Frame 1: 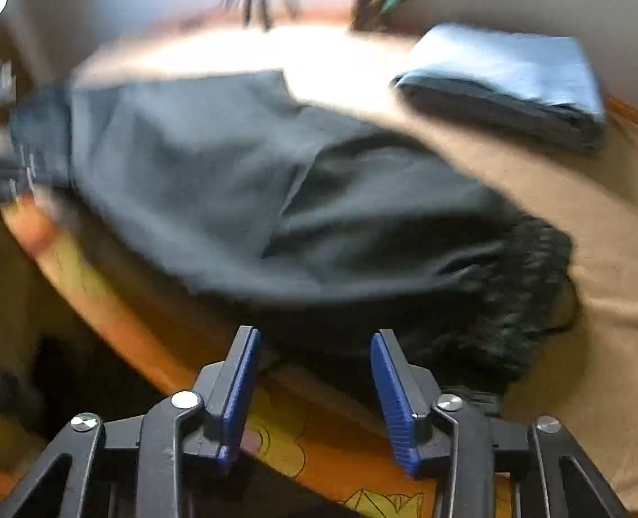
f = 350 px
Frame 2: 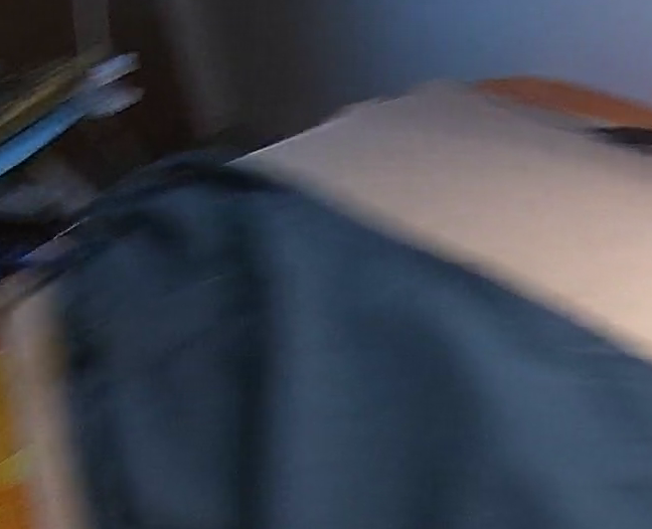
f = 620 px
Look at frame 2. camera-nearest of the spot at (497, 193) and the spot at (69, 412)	the spot at (69, 412)
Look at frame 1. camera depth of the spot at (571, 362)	0.188 m
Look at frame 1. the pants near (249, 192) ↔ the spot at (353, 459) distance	0.196 m
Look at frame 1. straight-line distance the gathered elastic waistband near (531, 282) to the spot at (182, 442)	0.192 m
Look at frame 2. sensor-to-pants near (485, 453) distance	0.225 m
